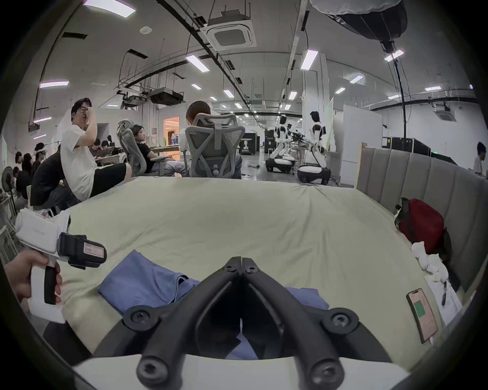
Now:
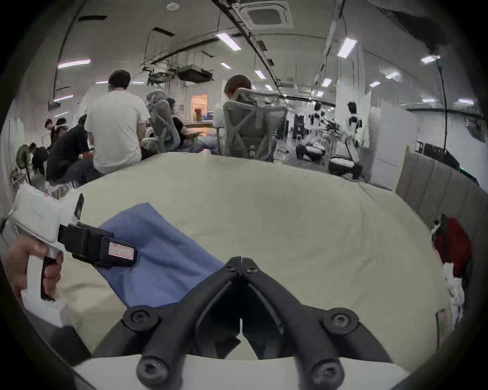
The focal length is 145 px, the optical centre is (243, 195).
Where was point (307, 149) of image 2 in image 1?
[276, 162]
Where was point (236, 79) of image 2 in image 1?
[195, 106]
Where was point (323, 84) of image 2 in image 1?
[290, 97]
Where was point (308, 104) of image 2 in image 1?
[277, 118]
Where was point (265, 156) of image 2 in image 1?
[229, 174]
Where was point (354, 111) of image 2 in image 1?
[317, 120]
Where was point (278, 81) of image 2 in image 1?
[247, 98]
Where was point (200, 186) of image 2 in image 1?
[163, 205]
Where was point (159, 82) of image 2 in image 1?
[132, 105]
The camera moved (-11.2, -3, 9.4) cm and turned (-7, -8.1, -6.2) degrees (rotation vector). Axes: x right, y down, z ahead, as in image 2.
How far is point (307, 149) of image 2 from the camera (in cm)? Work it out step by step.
In image 1: (276, 162)
Lens distortion: too large to triangulate
Depth by eye ≈ 321.0 cm
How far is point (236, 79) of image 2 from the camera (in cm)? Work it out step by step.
In image 1: (195, 106)
Lens distortion: too large to triangulate
Depth by eye ≈ 86.2 cm
